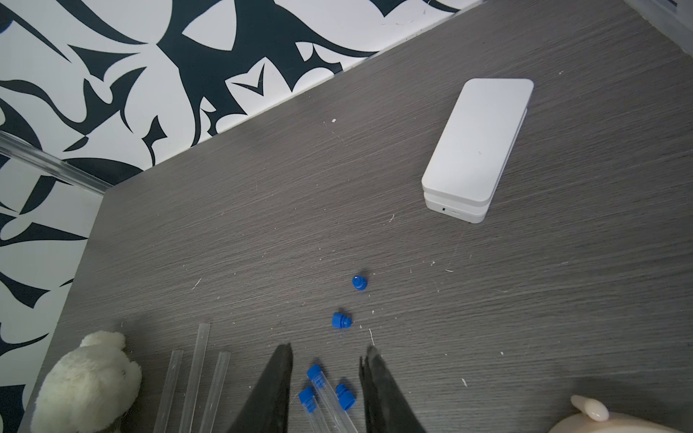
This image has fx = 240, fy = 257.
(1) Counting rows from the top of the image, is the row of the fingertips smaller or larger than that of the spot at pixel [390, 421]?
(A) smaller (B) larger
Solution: (A) smaller
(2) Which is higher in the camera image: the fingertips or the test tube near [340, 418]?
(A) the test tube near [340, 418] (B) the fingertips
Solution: (B) the fingertips
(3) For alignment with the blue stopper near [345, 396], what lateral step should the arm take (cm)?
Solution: Right 1.0 cm.
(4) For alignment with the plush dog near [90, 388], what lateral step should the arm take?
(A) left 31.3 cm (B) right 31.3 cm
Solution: (A) left 31.3 cm
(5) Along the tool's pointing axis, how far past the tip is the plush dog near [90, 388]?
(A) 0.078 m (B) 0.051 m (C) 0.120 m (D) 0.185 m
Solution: (C) 0.120 m
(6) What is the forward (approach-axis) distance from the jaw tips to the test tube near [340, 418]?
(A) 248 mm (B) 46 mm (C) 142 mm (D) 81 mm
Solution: (D) 81 mm
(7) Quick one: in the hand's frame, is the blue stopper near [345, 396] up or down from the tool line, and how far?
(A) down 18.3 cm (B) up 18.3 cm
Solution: (A) down 18.3 cm
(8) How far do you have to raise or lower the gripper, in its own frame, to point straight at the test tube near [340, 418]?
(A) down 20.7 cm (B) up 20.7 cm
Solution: (A) down 20.7 cm
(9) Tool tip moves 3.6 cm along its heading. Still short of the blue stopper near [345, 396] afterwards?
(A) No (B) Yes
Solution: (B) Yes
